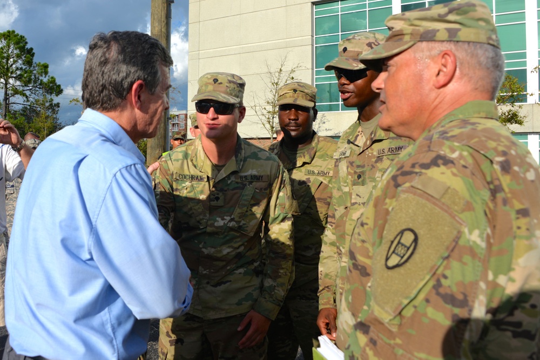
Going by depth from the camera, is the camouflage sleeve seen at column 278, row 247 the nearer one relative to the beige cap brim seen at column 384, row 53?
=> no
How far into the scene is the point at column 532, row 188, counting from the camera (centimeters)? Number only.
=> 121.7
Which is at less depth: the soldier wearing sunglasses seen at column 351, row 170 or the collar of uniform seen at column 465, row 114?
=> collar of uniform
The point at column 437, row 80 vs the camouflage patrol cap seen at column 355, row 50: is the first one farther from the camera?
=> no
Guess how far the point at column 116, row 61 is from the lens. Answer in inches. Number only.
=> 56.9
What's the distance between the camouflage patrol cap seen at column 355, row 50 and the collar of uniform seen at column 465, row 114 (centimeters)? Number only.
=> 85.5
